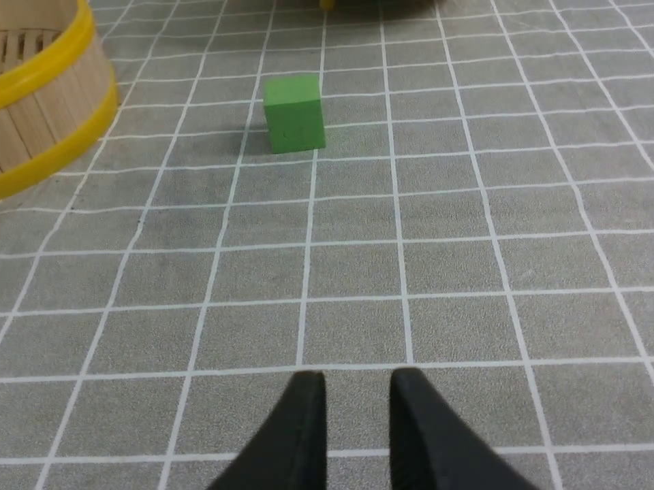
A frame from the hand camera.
What distance is the point at (x=288, y=116) from the camera at?
=> about 37.6 cm
Distance to the point at (x=386, y=31) exceeds distance to the point at (x=42, y=131) by how much?
=> about 13.1 cm
How much is the distance from the point at (x=386, y=31) to the point at (x=32, y=432)?
=> about 39.9 cm
Any idea how far the point at (x=42, y=131) is from the point at (x=133, y=366)?
=> about 18.5 cm
Tell me the distance from the viewpoint to the point at (x=139, y=459).
=> about 24.0 cm
